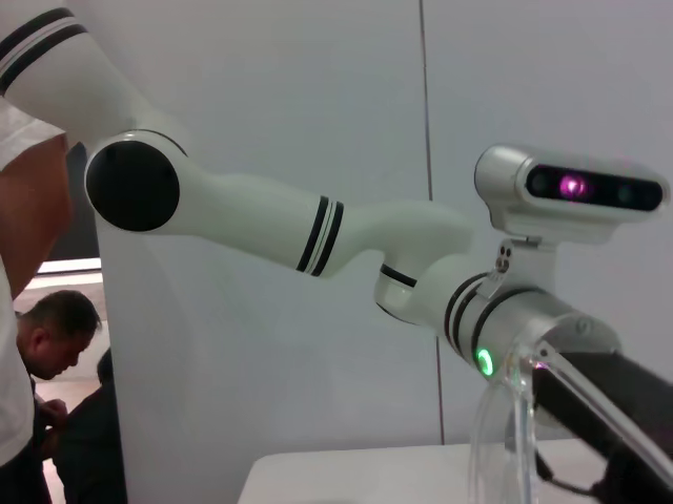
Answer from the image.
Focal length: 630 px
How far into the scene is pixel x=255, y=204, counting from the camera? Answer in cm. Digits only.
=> 40.7
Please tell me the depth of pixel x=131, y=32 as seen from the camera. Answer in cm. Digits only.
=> 67.2
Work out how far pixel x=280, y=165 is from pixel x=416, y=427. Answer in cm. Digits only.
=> 34.0
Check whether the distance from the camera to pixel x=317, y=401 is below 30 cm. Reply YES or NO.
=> NO
